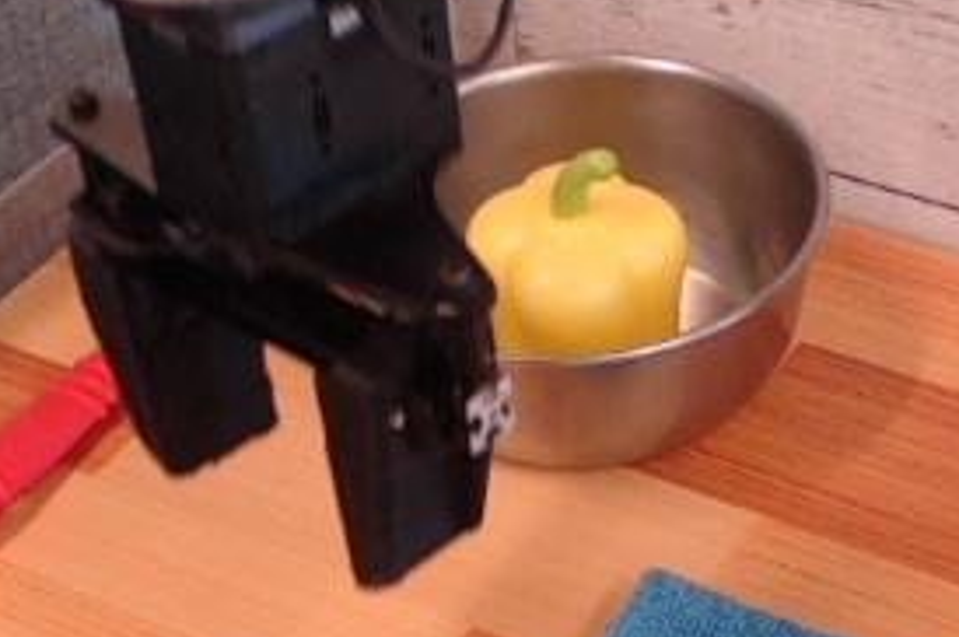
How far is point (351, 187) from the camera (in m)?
0.353
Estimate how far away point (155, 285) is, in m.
0.382
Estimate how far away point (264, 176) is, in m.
0.337
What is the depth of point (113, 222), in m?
0.377
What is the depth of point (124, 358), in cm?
38.8
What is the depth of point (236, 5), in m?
0.315
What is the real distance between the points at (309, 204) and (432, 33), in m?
0.036
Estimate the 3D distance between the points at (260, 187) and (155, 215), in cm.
5.2
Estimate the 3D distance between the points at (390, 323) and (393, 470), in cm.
2.4
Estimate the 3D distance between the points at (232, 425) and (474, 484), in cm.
6.2
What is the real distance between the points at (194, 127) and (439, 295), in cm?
4.8
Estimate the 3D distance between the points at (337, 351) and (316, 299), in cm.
1.3
